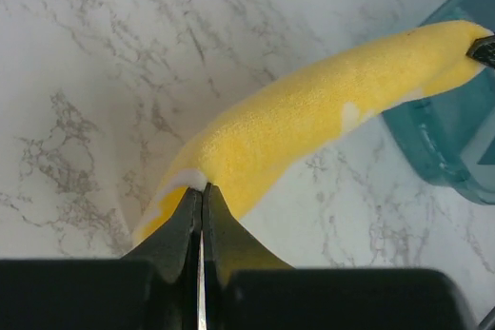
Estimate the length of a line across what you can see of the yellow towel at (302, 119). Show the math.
Real size ≈ 4.1 cm
Edge pixels: (279, 80), (319, 147)
Apparent size = √((319 − 279)² + (147 − 80)²) = 78 px
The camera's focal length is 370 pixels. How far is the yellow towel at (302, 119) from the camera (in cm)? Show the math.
Distance from the camera = focal length × real size ÷ apparent size = 370 × 4.1 ÷ 78 = 19.4 cm
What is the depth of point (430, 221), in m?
0.517
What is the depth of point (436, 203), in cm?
52.8
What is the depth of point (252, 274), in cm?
3.5
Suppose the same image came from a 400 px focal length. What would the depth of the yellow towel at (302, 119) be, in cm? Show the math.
Distance from the camera = focal length × real size ÷ apparent size = 400 × 4.1 ÷ 78 = 21.0 cm
